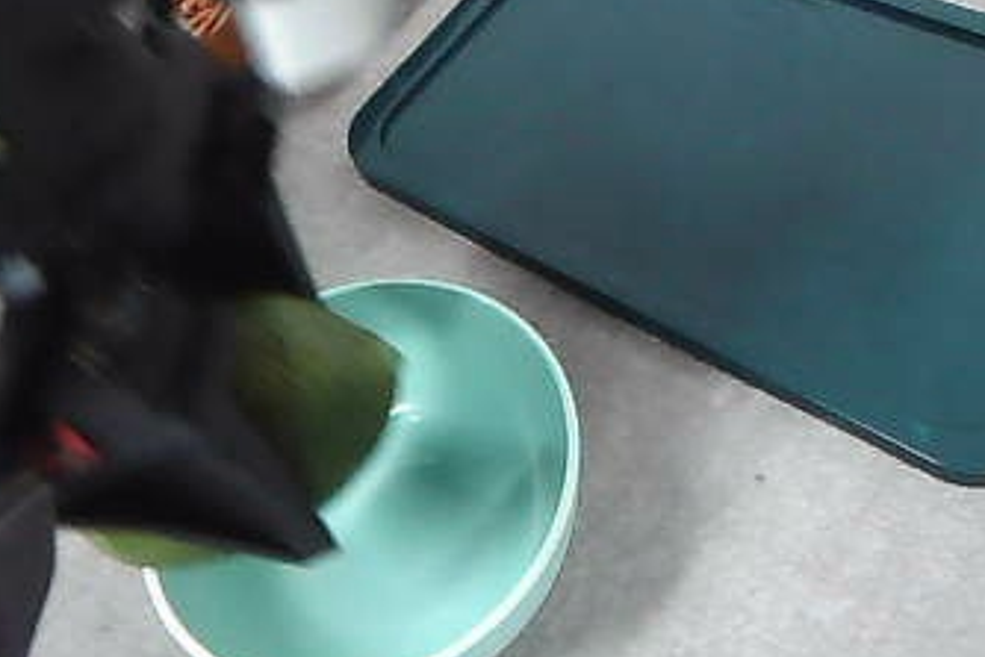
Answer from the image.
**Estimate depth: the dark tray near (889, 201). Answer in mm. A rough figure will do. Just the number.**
430

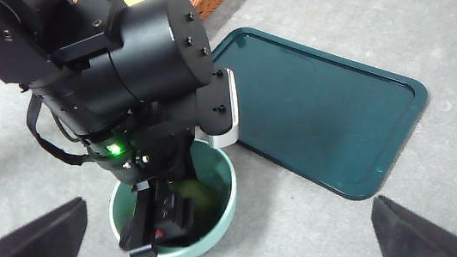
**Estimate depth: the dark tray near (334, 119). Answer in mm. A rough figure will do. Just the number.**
428

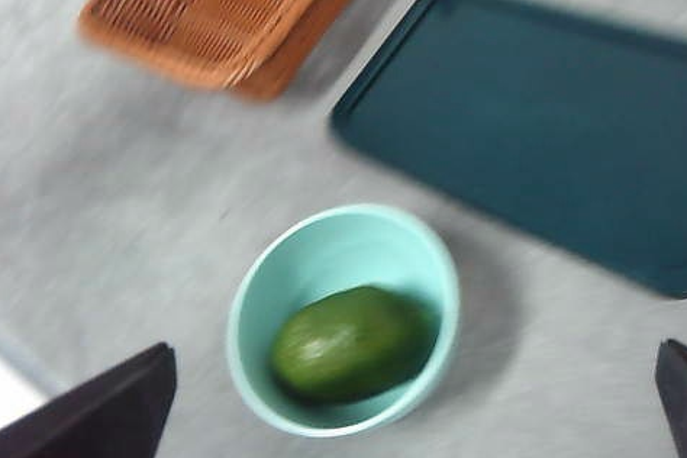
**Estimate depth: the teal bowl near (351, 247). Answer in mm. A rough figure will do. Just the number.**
373

